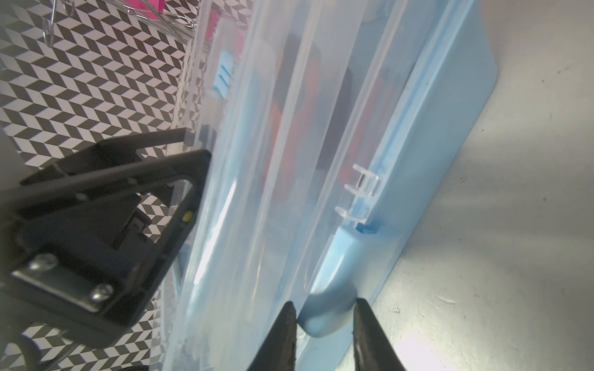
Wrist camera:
The surface at [268, 351] has a depth from the camera of 2.5 inches.
The camera sees the surface at [409, 126] at a depth of 3.2 inches.
The surface at [273, 45] and the surface at [510, 101] differ in depth, and the closer of them is the surface at [273, 45].
The surface at [455, 323] has a depth from the camera of 4.4 inches.
Of the surface at [147, 239] and the surface at [111, 80], the camera is farther from the surface at [111, 80].
The surface at [268, 351] and the surface at [510, 101] sit about 6.3 inches from each other.
